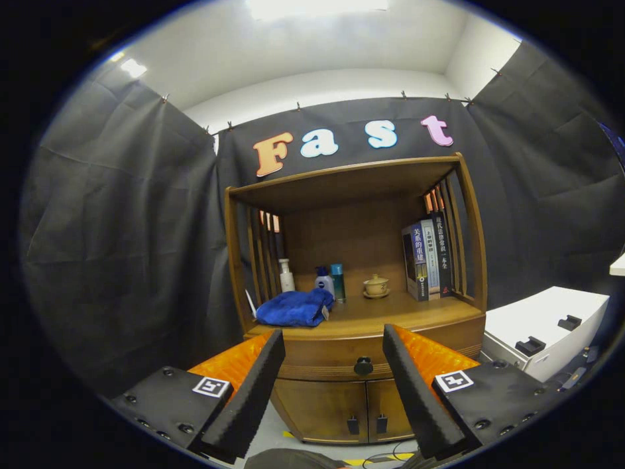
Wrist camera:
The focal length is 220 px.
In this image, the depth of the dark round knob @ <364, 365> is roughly 0.35 m.
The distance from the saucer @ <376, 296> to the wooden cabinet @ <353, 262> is 0.18 m.
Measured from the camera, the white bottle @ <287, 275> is 0.73 m away.
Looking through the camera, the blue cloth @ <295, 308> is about 0.51 m away.
